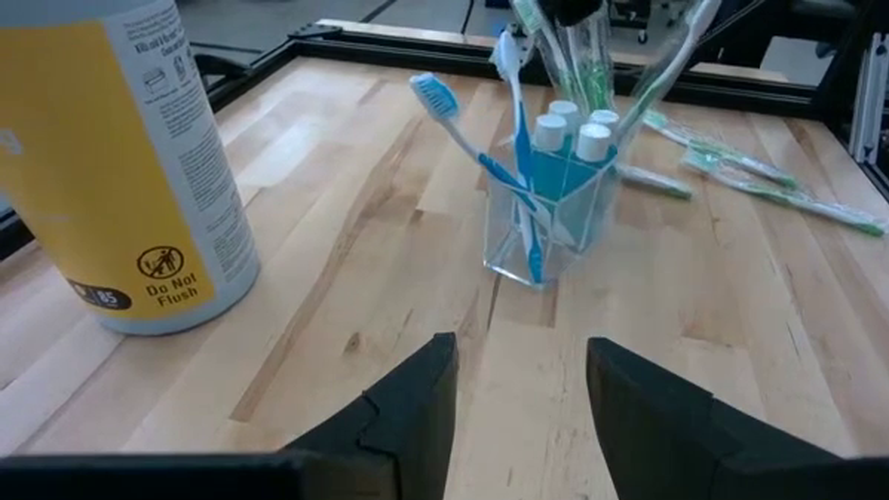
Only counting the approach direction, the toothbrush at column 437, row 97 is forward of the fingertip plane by 19.6 cm.
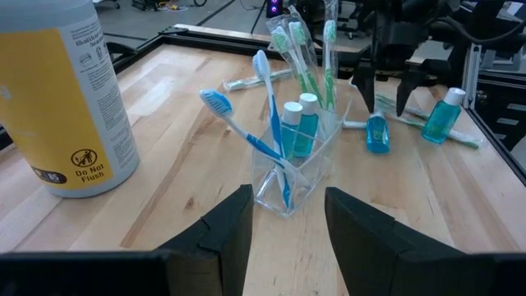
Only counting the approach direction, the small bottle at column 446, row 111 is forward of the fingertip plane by 31.6 cm.
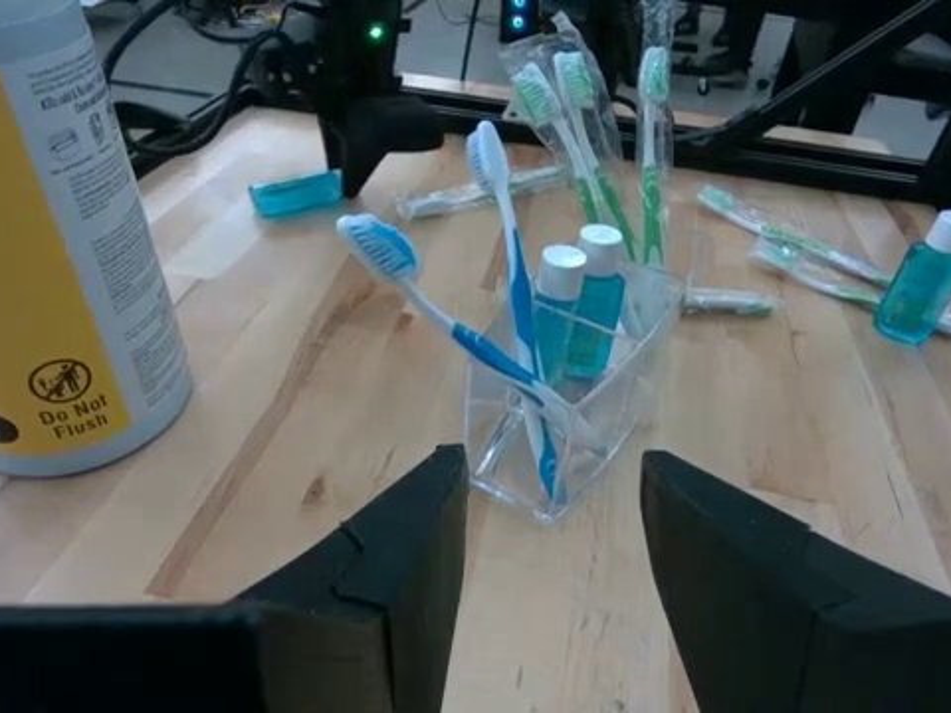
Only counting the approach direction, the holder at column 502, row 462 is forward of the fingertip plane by 20.2 cm.
